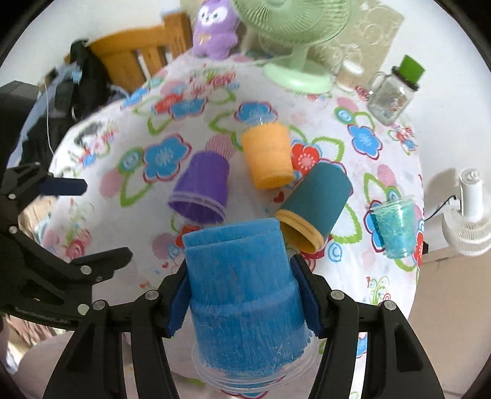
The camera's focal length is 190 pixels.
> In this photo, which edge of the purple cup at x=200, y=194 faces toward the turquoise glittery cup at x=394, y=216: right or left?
Right
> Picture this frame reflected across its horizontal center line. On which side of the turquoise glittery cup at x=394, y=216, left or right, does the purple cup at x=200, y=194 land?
Left
